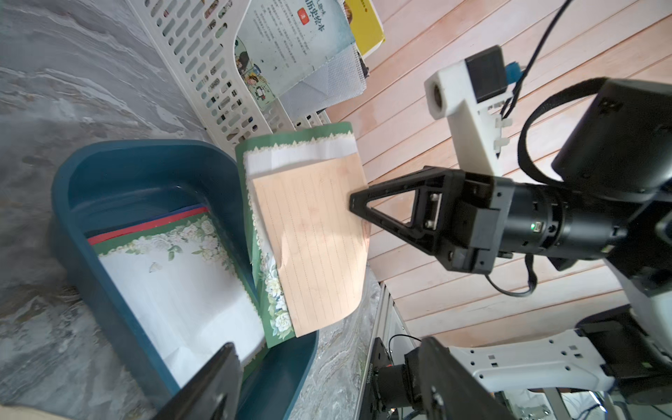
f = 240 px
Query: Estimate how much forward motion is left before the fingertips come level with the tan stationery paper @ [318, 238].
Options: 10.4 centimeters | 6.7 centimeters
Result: 10.4 centimeters
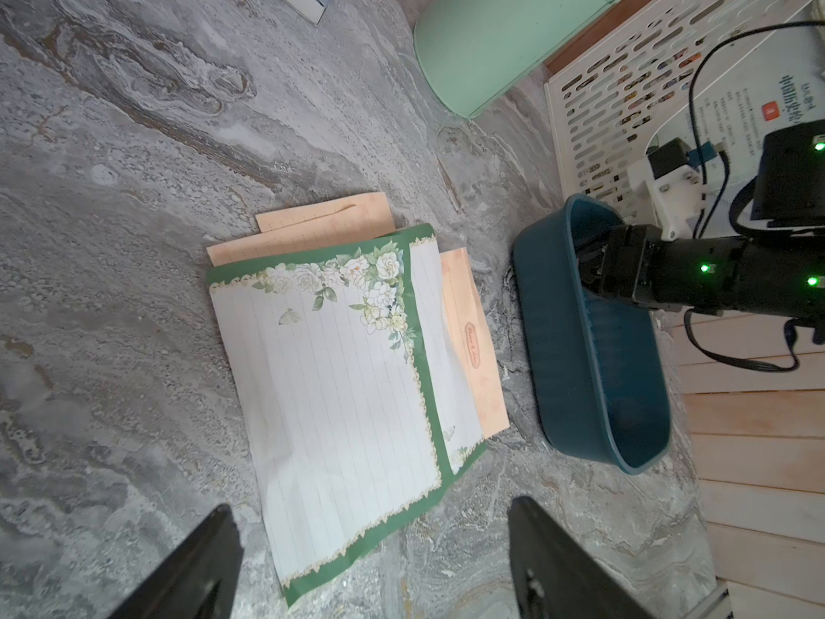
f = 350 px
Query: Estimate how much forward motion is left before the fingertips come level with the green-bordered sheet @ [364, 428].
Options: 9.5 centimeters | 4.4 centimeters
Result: 9.5 centimeters
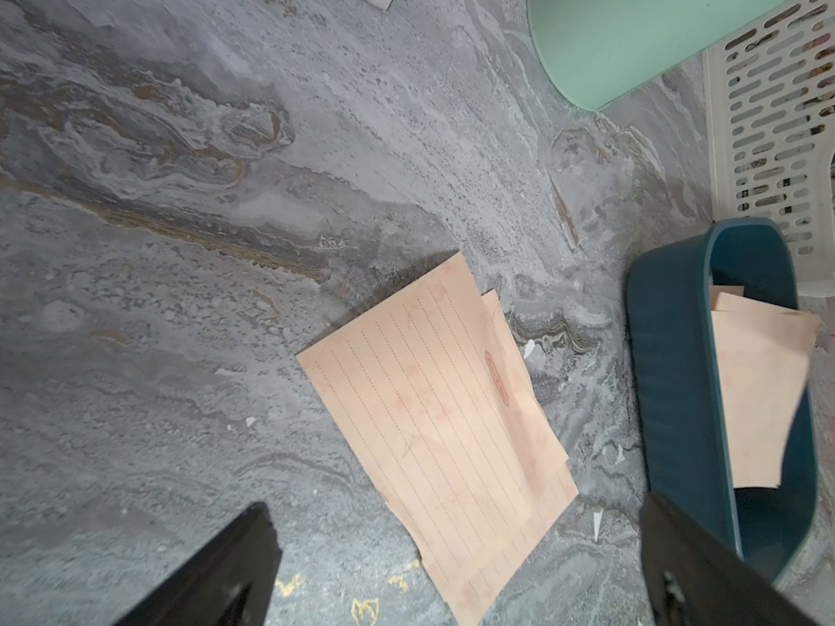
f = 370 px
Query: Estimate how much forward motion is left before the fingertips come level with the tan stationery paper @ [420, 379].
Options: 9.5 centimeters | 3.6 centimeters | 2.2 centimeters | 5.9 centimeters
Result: 9.5 centimeters
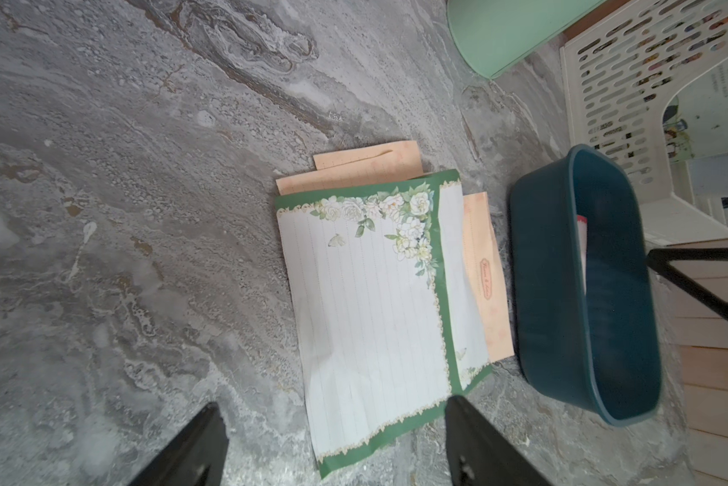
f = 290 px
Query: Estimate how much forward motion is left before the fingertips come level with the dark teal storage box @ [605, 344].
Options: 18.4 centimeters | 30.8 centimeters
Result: 18.4 centimeters
